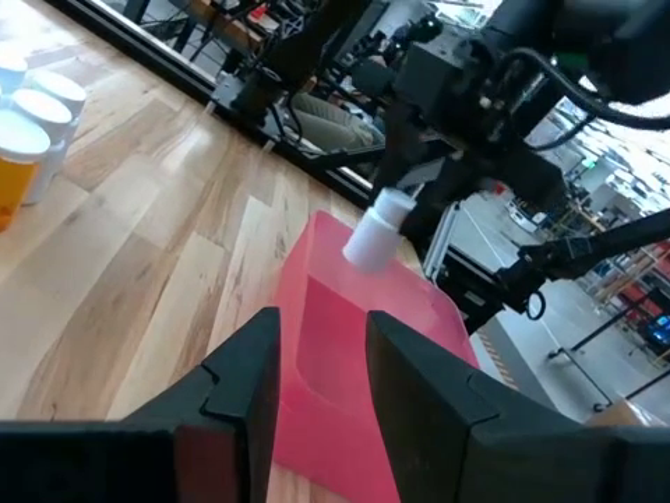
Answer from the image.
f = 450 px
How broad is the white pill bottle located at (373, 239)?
approximately 0.04 metres
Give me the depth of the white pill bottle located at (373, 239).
approximately 0.40 metres
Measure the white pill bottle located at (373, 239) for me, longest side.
approximately 0.08 metres
